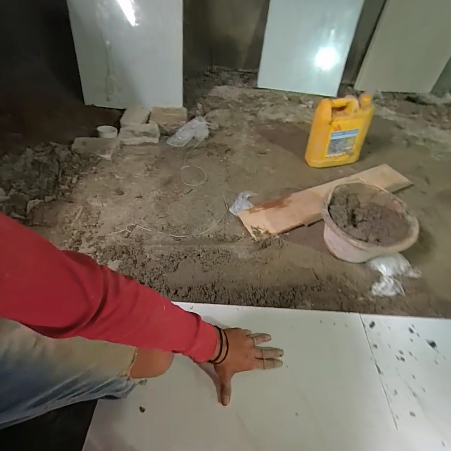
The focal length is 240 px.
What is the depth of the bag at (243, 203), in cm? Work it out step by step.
Opposite edges: (251, 191), (234, 215)
True size ≈ 11.6 cm
Size in the image = √((251 − 234)² + (215 − 191)²) = 29 px
Distance = focal length × true size / size in the image = 240 × 11.6 / 29 = 96.0 cm
